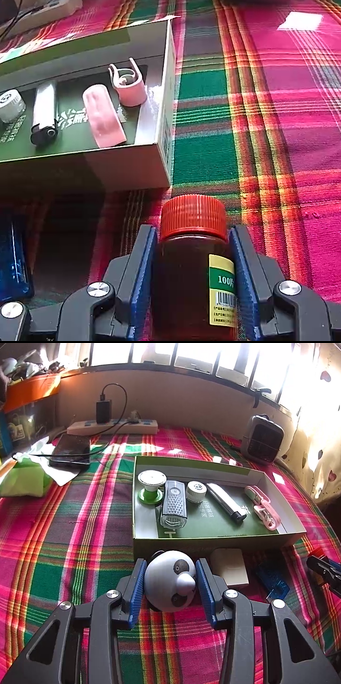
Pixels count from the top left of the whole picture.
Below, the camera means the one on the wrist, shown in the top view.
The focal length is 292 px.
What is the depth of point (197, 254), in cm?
9.9
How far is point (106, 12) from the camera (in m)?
0.39
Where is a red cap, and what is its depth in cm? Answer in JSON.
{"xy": [194, 216], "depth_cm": 10.9}
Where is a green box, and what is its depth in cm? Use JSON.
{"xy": [121, 170], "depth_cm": 14.7}
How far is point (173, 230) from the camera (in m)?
0.11
